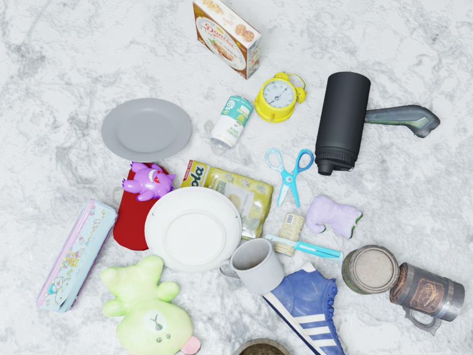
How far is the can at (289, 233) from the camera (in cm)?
98.1
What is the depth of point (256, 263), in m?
0.909
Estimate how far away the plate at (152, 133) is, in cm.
101.5
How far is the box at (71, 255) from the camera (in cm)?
93.8
